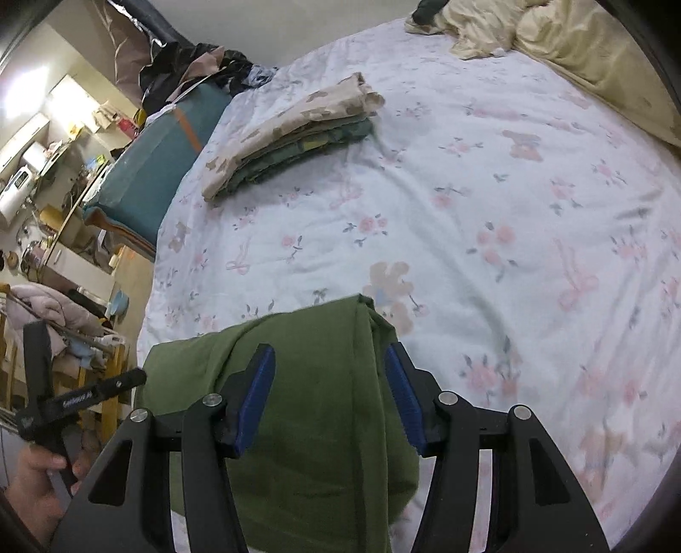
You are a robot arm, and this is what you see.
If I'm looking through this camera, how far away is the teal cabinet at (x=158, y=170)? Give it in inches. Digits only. 20.3
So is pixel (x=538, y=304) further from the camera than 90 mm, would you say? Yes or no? yes
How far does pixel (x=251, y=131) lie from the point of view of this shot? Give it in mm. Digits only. 391
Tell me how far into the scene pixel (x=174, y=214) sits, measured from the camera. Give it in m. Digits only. 0.491
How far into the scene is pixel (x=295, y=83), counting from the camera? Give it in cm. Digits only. 69.6
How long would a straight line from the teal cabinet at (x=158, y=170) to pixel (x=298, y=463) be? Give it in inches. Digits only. 27.2
